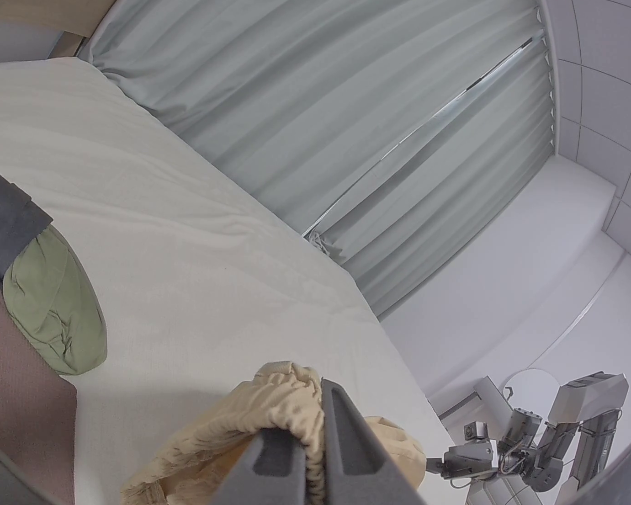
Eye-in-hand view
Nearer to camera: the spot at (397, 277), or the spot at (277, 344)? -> The spot at (277, 344) is the nearer one.
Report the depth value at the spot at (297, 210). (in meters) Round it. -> That's 1.3 meters.
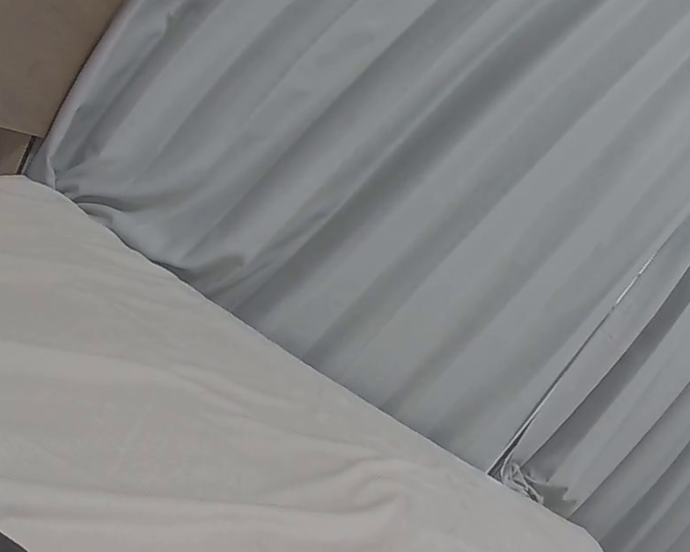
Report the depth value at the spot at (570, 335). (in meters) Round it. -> That's 1.2 meters.
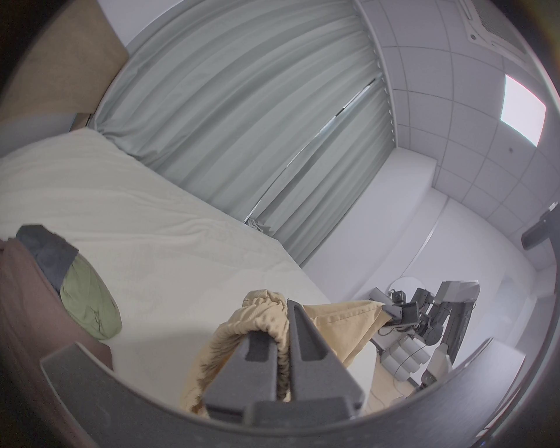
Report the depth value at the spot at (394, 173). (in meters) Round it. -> That's 2.0 meters.
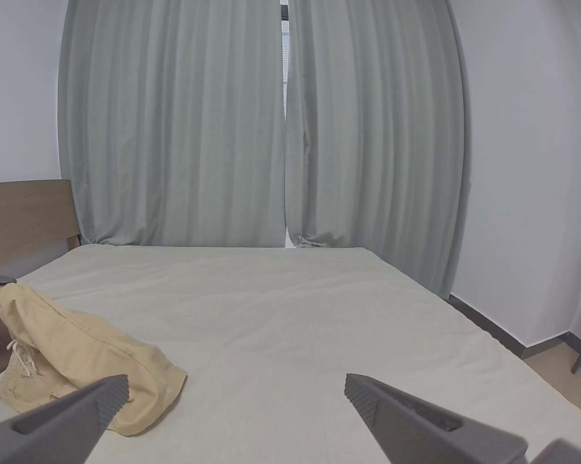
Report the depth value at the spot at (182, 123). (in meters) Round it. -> That's 1.2 meters.
